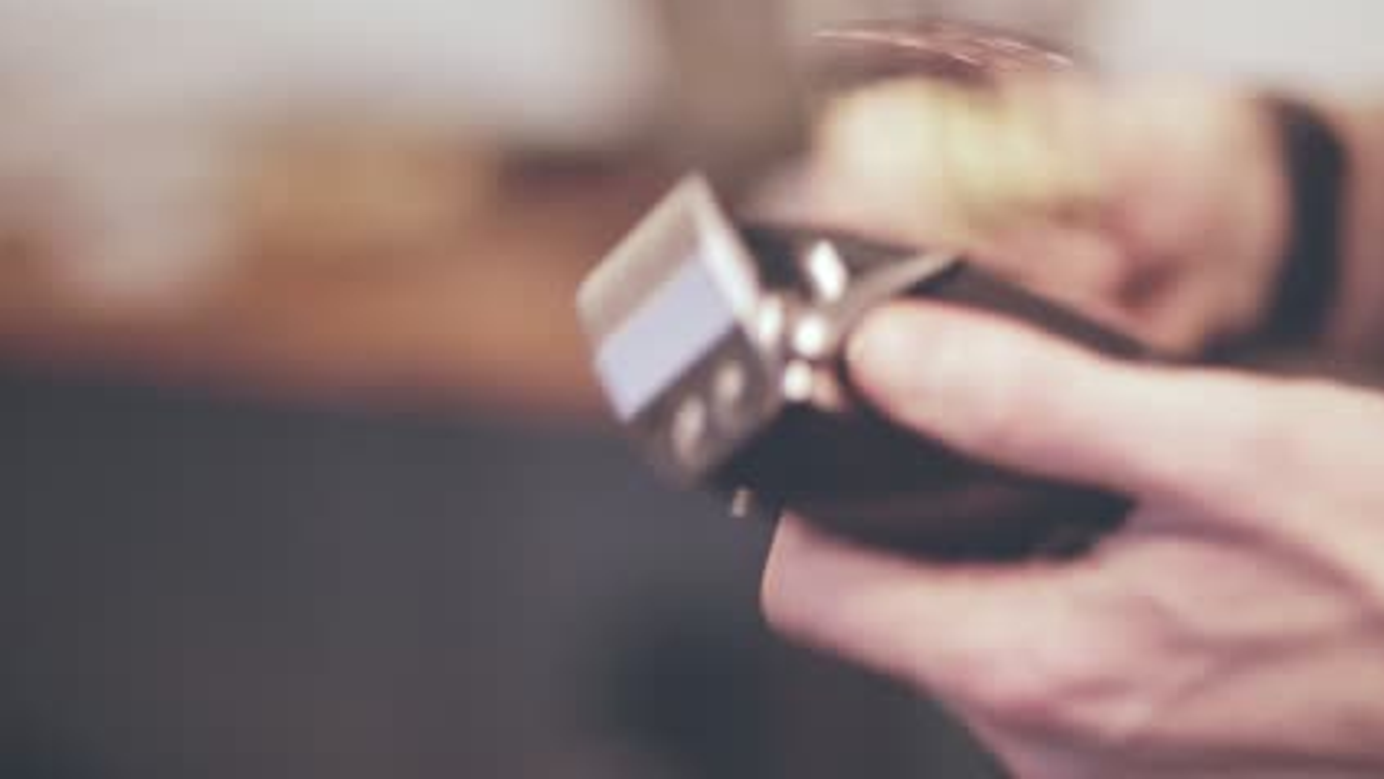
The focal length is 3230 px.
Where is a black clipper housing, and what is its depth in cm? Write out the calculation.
Position in the image: (790, 394)
Edges: (593, 276), (1110, 525)
Apparent span = √((1110 - 593)² + (525 - 276)²) = 574 px
True span ≈ 9.5 cm
Depth = focal length × true span / apparent span = 3230 × 9.5 / 574 = 53.5 cm
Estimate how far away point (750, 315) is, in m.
0.52
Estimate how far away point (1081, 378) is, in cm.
55.6
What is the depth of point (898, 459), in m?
0.56
